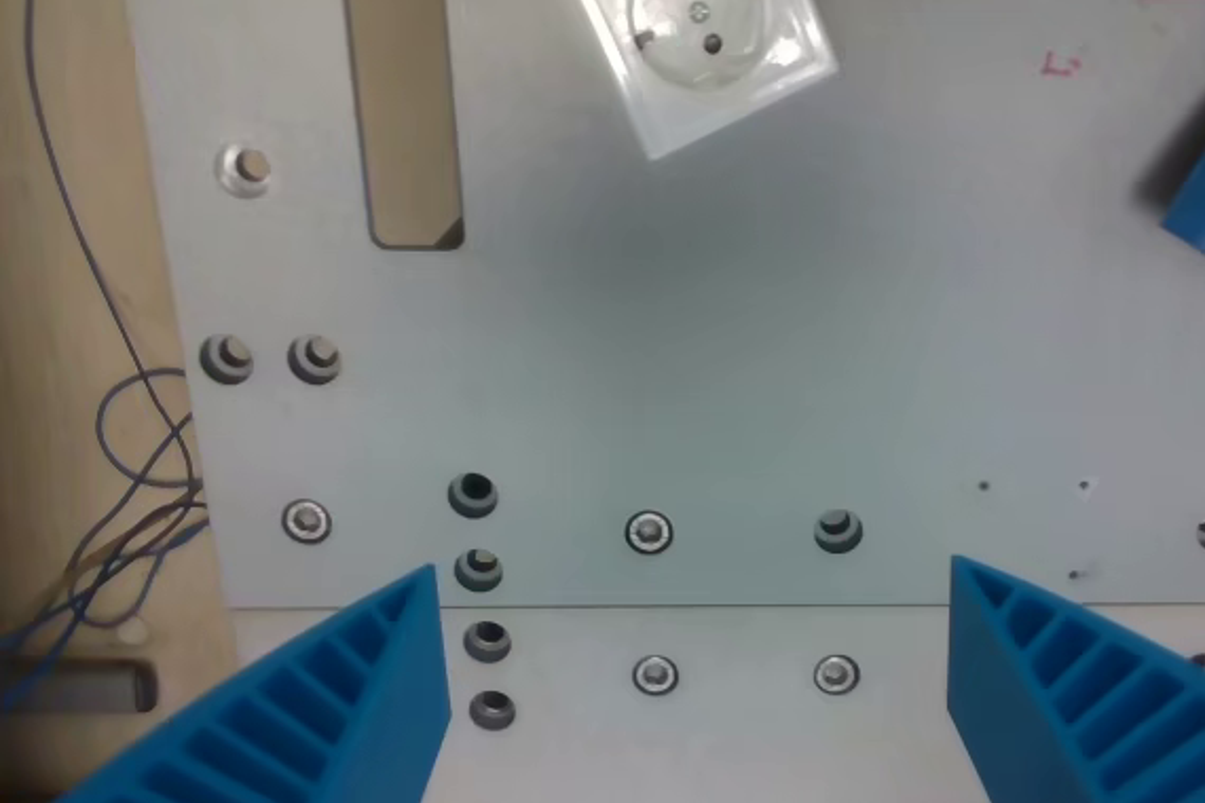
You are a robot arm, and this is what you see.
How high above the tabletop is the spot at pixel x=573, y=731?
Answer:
Its height is 0.0 cm.
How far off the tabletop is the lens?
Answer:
It's 43.0 cm up.
